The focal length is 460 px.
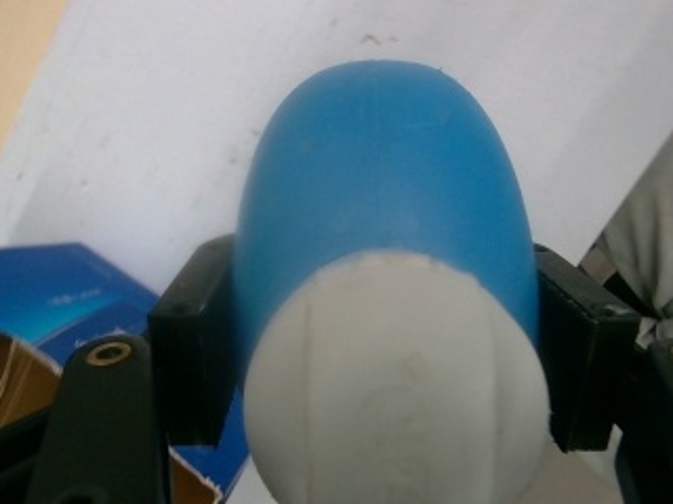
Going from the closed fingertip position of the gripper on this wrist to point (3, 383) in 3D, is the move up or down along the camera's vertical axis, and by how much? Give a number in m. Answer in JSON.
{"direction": "down", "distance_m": 0.072}

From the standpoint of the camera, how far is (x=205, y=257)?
0.093 meters

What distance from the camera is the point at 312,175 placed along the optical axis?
3.19 inches

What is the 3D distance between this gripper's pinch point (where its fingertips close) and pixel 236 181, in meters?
0.312

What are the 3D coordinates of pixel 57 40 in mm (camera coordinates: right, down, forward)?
(-258, -196, 413)

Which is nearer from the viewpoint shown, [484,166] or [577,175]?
[484,166]

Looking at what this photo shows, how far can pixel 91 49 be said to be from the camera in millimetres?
409

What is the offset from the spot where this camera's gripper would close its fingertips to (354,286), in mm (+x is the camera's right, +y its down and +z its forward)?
(-4, -3, -52)

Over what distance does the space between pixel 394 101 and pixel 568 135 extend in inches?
13.04

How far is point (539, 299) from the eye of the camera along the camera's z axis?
86 mm

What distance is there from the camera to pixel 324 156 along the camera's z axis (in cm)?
8.3

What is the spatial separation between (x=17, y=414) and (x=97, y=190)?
0.209 m

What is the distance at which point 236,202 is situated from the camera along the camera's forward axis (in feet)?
1.327

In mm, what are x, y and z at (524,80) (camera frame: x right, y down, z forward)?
(149, -136, 365)

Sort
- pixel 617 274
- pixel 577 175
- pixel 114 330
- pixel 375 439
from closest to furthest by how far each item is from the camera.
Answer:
pixel 375 439
pixel 114 330
pixel 577 175
pixel 617 274

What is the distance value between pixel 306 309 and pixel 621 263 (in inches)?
22.91

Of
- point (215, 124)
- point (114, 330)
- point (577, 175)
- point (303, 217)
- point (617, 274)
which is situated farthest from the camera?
point (617, 274)

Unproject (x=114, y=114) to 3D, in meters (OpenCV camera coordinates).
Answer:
(-0.204, -0.127, 0.412)

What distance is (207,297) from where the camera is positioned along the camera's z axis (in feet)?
0.257

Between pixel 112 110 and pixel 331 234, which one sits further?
pixel 112 110

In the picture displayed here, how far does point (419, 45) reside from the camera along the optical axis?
1.222ft

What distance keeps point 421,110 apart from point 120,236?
40.0cm

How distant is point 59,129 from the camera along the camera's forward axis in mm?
421

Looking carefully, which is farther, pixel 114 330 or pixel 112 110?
pixel 112 110

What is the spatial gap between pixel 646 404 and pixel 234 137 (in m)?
0.378

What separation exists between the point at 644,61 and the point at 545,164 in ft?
0.339

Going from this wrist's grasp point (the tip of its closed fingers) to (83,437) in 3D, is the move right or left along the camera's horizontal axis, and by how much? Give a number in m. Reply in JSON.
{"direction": "left", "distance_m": 0.038}
